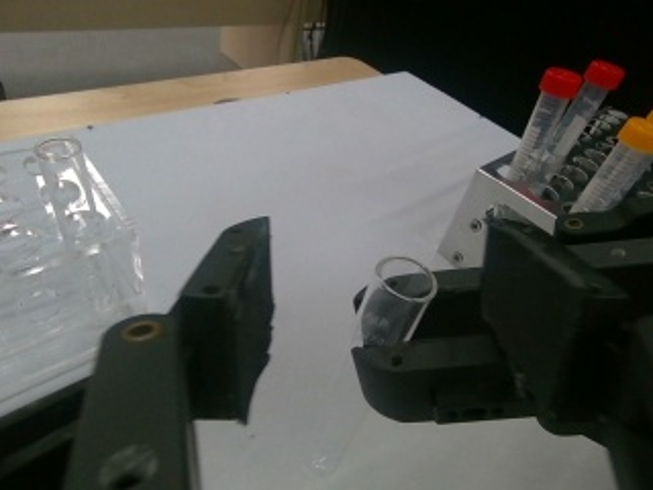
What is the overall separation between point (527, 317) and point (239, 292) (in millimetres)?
52

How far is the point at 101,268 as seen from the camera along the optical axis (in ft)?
0.622

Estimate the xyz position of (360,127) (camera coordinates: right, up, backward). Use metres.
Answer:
(0.034, 0.118, -0.446)

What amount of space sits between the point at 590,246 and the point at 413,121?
380 mm

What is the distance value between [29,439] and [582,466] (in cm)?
25.1

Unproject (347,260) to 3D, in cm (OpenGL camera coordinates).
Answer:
(1.5, -1.0, -30.2)

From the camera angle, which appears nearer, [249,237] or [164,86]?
[249,237]

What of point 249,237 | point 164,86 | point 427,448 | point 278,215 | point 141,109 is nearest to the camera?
point 249,237

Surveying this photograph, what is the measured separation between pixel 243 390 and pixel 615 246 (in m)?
0.107

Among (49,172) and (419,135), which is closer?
(49,172)

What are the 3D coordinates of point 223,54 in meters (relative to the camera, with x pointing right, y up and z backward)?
(-0.520, 0.965, -2.239)

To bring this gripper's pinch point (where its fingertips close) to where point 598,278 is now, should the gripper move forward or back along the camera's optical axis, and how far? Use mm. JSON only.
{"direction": "back", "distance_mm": 43}

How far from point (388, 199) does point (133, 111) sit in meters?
0.260

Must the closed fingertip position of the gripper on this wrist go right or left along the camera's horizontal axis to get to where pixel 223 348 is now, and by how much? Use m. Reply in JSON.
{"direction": "left", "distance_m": 0.028}

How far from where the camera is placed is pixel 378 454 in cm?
20.8

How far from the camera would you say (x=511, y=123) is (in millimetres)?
1043

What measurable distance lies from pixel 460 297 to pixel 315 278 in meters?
0.157

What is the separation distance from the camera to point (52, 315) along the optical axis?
19.1cm

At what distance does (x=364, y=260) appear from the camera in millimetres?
305

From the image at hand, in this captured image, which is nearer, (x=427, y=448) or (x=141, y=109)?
(x=427, y=448)

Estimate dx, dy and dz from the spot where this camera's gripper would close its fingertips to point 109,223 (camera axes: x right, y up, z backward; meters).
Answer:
(-0.103, 0.016, -0.074)

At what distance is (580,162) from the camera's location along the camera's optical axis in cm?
31.0

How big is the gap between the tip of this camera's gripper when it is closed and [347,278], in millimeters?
177

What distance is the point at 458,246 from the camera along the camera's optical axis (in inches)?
12.17

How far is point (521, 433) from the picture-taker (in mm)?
230

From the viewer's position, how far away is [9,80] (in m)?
1.679

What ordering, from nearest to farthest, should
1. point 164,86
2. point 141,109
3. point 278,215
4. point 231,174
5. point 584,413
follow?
point 584,413 < point 278,215 < point 231,174 < point 141,109 < point 164,86
